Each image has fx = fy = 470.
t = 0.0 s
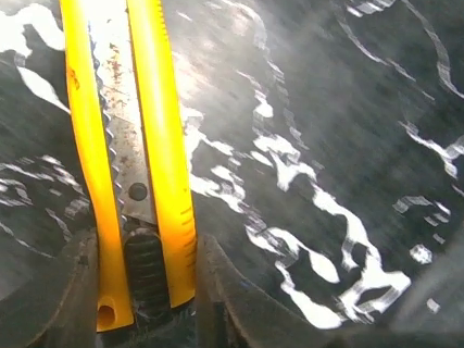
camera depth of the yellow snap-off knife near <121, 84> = 122 mm
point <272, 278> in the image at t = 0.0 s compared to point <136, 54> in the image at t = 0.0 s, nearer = point <136, 54> in the image at t = 0.0 s
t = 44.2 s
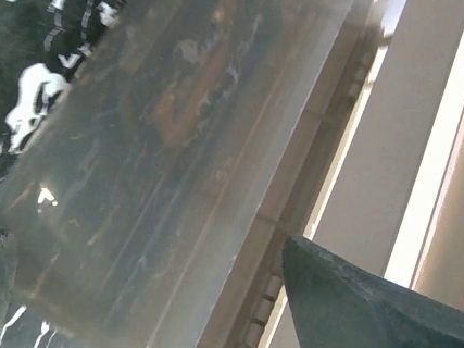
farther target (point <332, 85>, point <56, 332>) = point <332, 85>
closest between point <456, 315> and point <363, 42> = point <456, 315>
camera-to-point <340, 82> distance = 455 mm
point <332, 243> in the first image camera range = 182 mm
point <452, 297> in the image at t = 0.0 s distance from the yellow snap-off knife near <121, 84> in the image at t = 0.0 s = 169 mm
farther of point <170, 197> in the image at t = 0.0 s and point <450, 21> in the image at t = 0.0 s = point <450, 21> in the image at t = 0.0 s
